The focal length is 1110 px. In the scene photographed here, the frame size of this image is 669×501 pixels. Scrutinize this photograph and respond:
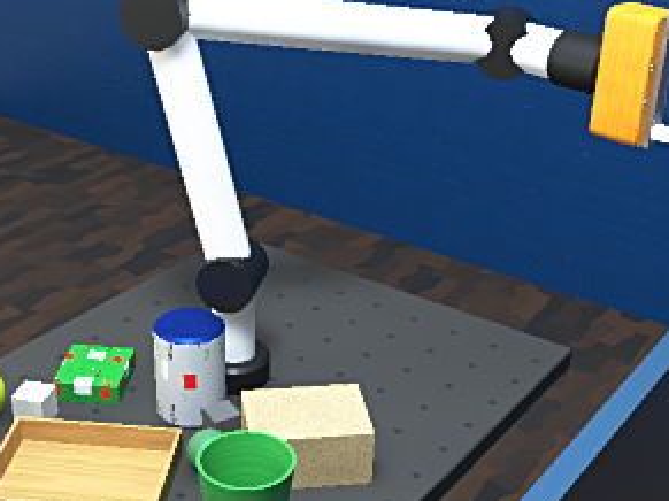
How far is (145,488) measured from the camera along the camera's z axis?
41.83 inches

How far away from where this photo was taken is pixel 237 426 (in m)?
1.140

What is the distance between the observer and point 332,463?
106.9 centimetres

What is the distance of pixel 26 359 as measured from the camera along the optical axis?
127.2 centimetres

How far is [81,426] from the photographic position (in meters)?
1.113

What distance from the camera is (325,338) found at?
1.342m

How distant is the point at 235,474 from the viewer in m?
0.985

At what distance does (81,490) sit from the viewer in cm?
105.5

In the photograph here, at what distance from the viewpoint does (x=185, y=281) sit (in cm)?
146.2
